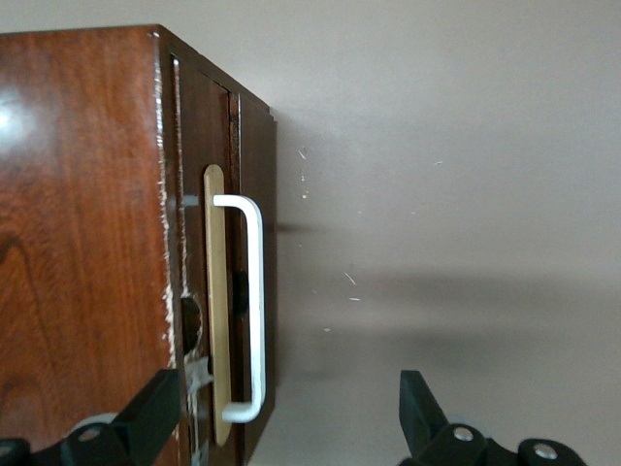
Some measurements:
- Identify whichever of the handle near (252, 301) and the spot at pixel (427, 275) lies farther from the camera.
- the spot at pixel (427, 275)
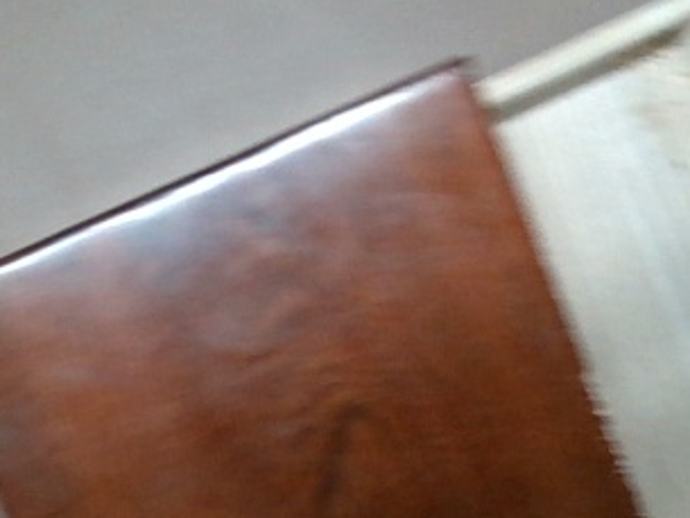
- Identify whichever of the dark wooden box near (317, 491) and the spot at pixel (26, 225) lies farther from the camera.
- the spot at pixel (26, 225)
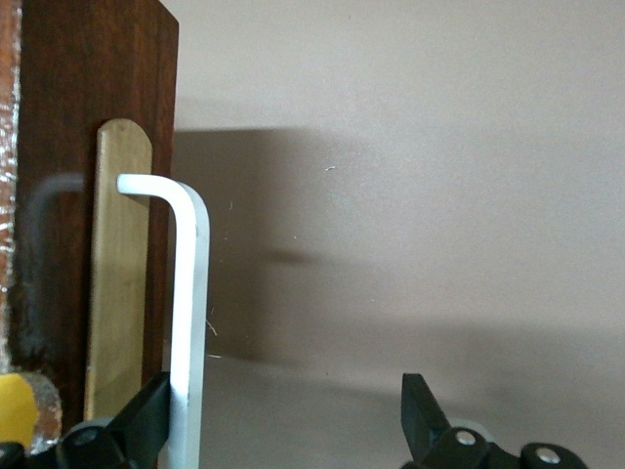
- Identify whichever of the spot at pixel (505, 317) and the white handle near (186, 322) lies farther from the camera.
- the spot at pixel (505, 317)
